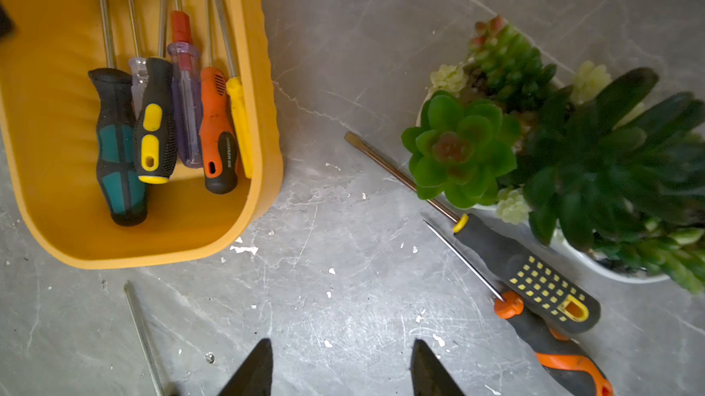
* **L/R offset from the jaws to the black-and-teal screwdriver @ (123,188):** 6.3 inches left
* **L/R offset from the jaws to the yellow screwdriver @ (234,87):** 2.9 inches left
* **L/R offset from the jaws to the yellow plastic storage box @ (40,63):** 8.1 inches left
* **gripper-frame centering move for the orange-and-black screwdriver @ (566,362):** 5.9 inches right and 3.0 inches down
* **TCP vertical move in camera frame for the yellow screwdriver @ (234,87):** up
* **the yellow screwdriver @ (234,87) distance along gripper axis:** 5.9 inches
